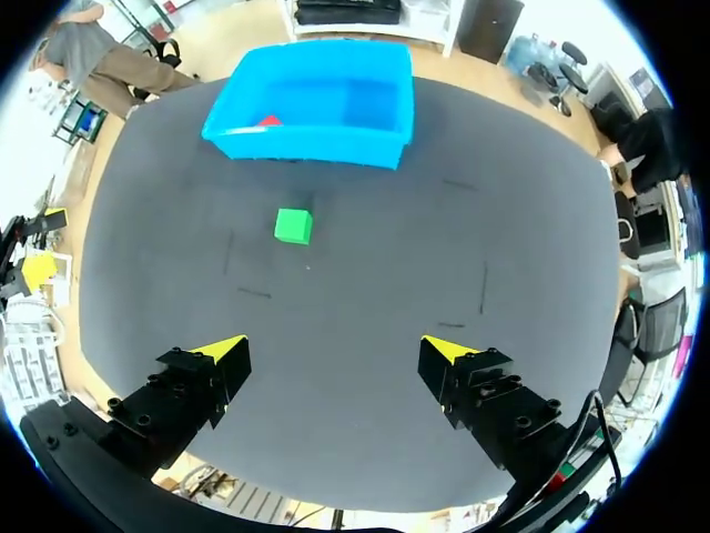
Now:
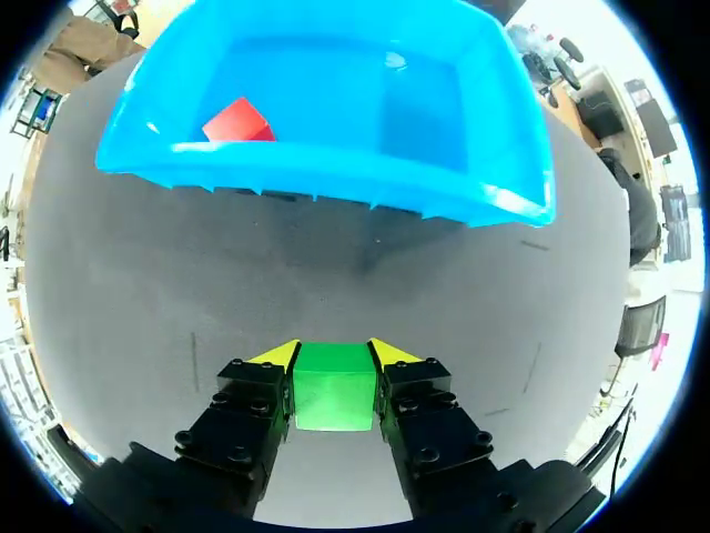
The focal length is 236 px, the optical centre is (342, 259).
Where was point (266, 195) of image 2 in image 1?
[282, 160]
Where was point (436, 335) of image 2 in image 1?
[376, 235]
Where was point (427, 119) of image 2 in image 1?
[371, 117]
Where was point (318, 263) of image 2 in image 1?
[306, 191]
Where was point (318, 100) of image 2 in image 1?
[311, 115]
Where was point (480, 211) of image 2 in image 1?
[380, 150]
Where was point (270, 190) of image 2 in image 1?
[283, 157]
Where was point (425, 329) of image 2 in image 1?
[367, 229]
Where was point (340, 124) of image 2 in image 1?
[321, 126]
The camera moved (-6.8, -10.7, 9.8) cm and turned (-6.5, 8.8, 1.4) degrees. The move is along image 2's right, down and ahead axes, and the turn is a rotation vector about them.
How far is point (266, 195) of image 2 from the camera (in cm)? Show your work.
In image 1: (282, 160)
Lens distortion: too large to triangulate
Estimated depth ≈ 13.7 cm
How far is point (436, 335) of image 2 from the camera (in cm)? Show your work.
In image 1: (376, 235)
Lens distortion: too large to triangulate
Estimated depth ≈ 14.7 cm
